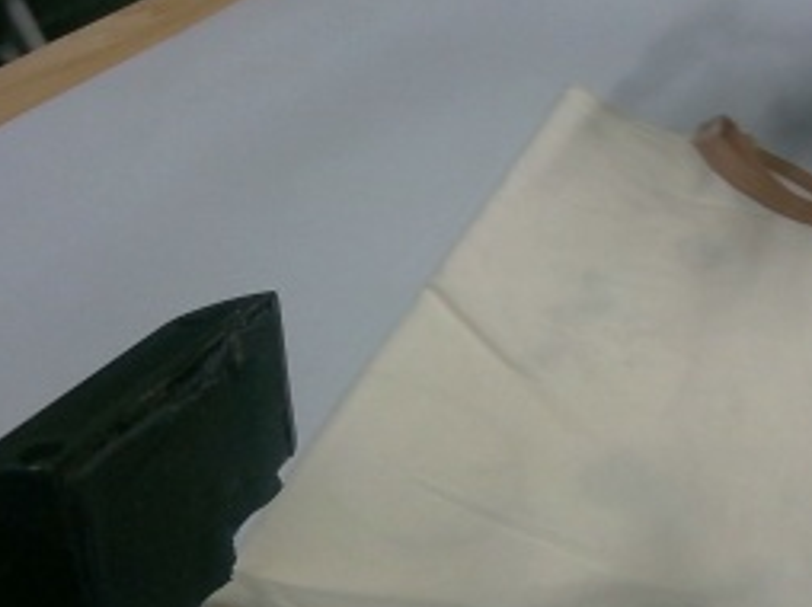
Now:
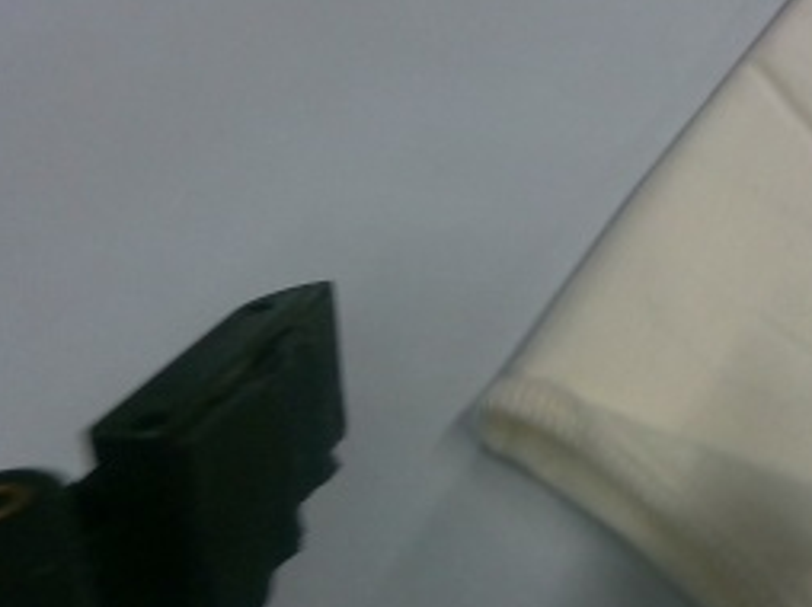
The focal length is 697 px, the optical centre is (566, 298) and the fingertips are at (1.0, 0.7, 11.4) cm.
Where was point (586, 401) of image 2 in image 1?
[259, 579]
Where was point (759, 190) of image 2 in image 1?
[424, 387]
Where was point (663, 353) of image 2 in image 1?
[335, 528]
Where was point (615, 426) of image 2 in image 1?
[279, 593]
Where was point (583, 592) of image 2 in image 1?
out of view
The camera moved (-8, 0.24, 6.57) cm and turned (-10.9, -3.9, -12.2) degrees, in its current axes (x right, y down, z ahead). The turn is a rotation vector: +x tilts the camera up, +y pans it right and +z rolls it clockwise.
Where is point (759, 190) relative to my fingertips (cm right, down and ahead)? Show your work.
In image 1: (424, 387)
Lens distortion: small
Corrected for the turn = (424, 387) rotated by (10.9, 3.9, 12.2) degrees = (472, 228)
Shift in x = 472 - 759 = -287 px
Pixels from centre = 472 - 566 = -94 px
Depth = (focal length * move right - pixels from centre * move ahead) / shift = (697 * (-8) - (-94) * 6.57) / (-287) = (-5576 - (-617.58)) / (-287) = -4958.42 / (-287) = 17.3 cm
Right of the camera = (x - centre x) * depth / focal length = (759 - 566) * 17.3 / 697 = 4.8 cm
Down from the camera = (y - centre y) * depth / focal length = (190 - 298) * 17.3 / 697 = -2.7 cm
From the fingertips = (right, down, depth) - fingertips = (4.8, -2.7, 17.3) - (1.0, 0.7, 11.4) = (3.8, -3.4, 5.9) cm
Between the fingers? no
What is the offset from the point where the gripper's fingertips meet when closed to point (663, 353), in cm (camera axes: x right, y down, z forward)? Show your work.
In image 1: (335, 528)
Lens distortion: small
Corrected for the turn = (335, 528) rotated by (10.9, 3.9, 12.2) degrees = (367, 341)
Shift in x = 367 - 663 = -296 px
Pixels from centre = 367 - 566 = -199 px
Depth = (focal length * move right - pixels from centre * move ahead) / shift = (697 * (-8) - (-199) * 6.57) / (-296) = (-5576 - (-1307.43)) / (-296) = -4268.57 / (-296) = 14.4 cm
Right of the camera = (x - centre x) * depth / focal length = (663 - 566) * 14.4 / 697 = 2.0 cm
Down from the camera = (y - centre y) * depth / focal length = (353 - 298) * 14.4 / 697 = 1.1 cm
From the fingertips = (right, down, depth) - fingertips = (2.0, 1.1, 14.4) - (1.0, 0.7, 11.4) = (1.0, 0.4, 3.0) cm
Between the fingers? no
